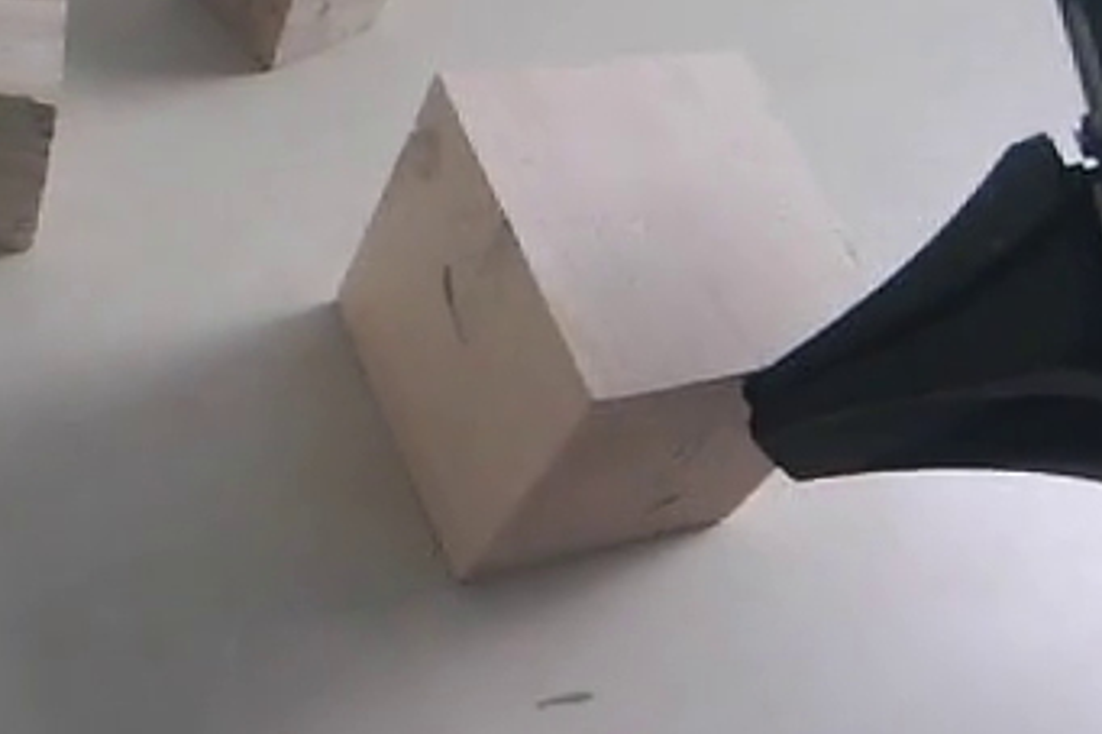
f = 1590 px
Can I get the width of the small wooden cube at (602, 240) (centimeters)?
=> 11.3
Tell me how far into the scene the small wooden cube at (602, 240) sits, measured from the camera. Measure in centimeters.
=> 31.6
